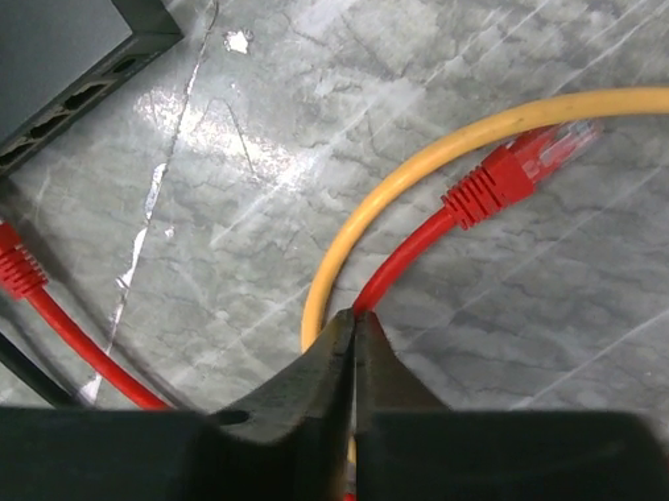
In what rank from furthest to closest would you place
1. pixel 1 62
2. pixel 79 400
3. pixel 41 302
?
pixel 79 400, pixel 41 302, pixel 1 62

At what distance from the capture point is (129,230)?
0.17 metres

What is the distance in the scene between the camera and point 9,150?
0.14 meters

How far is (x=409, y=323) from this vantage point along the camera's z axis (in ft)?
0.53

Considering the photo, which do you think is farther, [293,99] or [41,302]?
[41,302]

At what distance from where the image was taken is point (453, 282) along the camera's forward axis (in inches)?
6.10

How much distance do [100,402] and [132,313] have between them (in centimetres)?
4.4

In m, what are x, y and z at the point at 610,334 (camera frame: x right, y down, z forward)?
(0.084, 0.026, 0.152)

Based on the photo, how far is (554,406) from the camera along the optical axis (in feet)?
0.54

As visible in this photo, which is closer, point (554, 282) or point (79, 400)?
point (554, 282)

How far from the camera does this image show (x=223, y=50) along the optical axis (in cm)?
14.3

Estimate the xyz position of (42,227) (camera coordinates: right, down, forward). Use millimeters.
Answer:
(-94, -7, 174)

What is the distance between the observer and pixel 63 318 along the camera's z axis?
0.17 m

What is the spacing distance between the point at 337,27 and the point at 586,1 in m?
0.06

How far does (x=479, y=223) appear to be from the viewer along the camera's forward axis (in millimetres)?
147

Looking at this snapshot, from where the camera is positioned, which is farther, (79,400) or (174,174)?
(79,400)

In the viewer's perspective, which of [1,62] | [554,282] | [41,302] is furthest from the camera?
[41,302]

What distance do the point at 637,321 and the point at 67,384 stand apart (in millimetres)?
197

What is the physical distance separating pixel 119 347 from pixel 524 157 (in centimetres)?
14.8

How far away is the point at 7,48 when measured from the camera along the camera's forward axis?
0.13 m

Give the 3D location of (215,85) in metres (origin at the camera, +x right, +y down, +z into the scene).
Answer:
(-0.033, -0.046, 0.147)

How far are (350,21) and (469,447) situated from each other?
125 mm

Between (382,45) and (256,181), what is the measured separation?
52 mm
